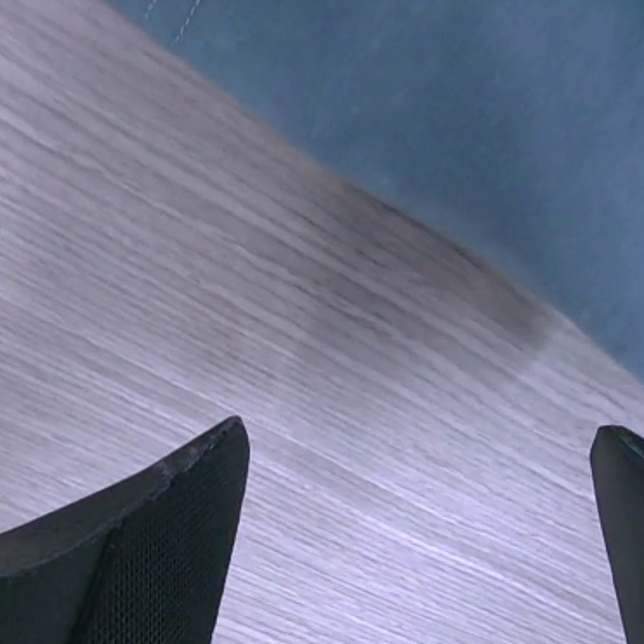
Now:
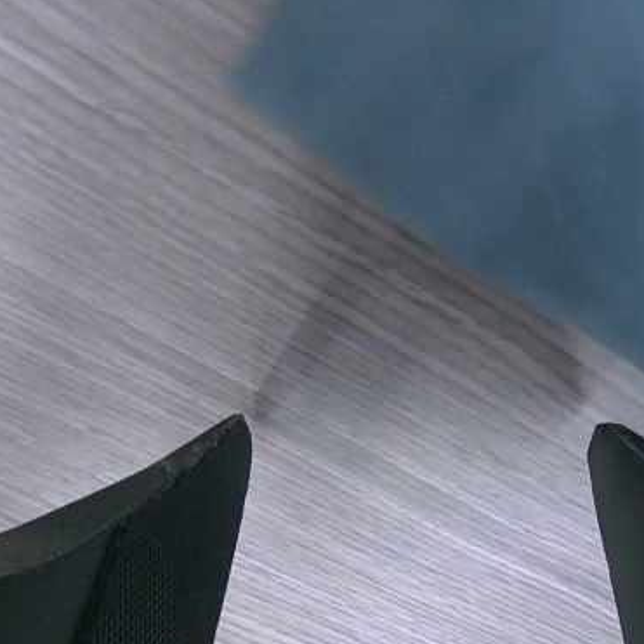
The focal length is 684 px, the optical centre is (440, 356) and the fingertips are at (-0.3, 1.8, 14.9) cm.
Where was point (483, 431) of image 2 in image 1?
[415, 432]
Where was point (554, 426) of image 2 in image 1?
[479, 426]
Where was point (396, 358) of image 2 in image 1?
[333, 368]
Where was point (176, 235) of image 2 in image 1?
[130, 261]
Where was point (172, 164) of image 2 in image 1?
[125, 198]
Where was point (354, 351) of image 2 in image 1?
[295, 362]
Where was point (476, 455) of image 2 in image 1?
[410, 454]
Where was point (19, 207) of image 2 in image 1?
out of view
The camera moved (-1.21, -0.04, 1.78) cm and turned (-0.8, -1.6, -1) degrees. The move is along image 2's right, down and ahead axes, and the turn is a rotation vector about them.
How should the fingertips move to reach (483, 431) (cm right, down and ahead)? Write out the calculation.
Match in image 1: (415, 432)
Lens distortion: small
Without the rotation = (415, 432) rotated by (0.8, 1.6, 1) degrees = (433, 422)
Disparity in x = 433 - 483 = -50 px
Pixels from centre = 433 - 440 = -7 px
Depth = (focal length · move right - pixels from centre · move ahead) / disparity = (684 · (-1.21) - (-7) · 1.78) / (-50) = (-827.64 - (-12.46)) / (-50) = -815.18 / (-50) = 16.3 cm
Right of the camera = (x - centre x) · depth / focal length = (483 - 440) · 16.3 / 684 = 1.0 cm
Down from the camera = (y - centre y) · depth / focal length = (431 - 356) · 16.3 / 684 = 1.8 cm
From the fingertips = (right, down, depth) - fingertips = (1.0, 1.8, 16.3) - (-0.3, 1.8, 14.9) = (1.3, 0.0, 1.4) cm
If I closed now, would that point be between the fingertips? maybe
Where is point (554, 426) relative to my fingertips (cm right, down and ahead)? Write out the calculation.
Match in image 1: (479, 426)
Lens distortion: small
Without the rotation = (479, 426) rotated by (0.8, 1.6, 1) degrees = (497, 417)
Disparity in x = 497 - 554 = -57 px
Pixels from centre = 497 - 440 = 57 px
Depth = (focal length · move right - pixels from centre · move ahead) / disparity = (684 · (-1.21) - 57 · 1.78) / (-57) = (-827.64 - 101.46) / (-57) = -929.1 / (-57) = 16.3 cm
Right of the camera = (x - centre x) · depth / focal length = (554 - 440) · 16.3 / 684 = 2.7 cm
Down from the camera = (y - centre y) · depth / focal length = (426 - 356) · 16.3 / 684 = 1.7 cm
From the fingertips = (right, down, depth) - fingertips = (2.7, 1.7, 16.3) - (-0.3, 1.8, 14.9) = (3.0, -0.1, 1.4) cm
If I closed now, would that point be between the fingertips? maybe
